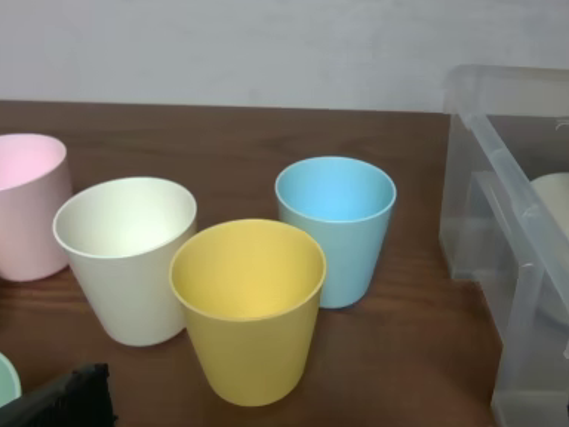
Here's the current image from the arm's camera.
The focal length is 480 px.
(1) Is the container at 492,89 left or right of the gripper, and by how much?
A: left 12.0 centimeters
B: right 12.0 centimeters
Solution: B: right 12.0 centimeters
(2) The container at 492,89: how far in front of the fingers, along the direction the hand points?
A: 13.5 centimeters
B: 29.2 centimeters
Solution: B: 29.2 centimeters
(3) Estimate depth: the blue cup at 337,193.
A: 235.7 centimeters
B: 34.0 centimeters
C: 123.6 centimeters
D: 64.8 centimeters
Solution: B: 34.0 centimeters
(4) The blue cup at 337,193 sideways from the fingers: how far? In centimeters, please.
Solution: right 0.4 centimeters
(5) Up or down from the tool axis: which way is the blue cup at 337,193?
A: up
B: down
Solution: B: down
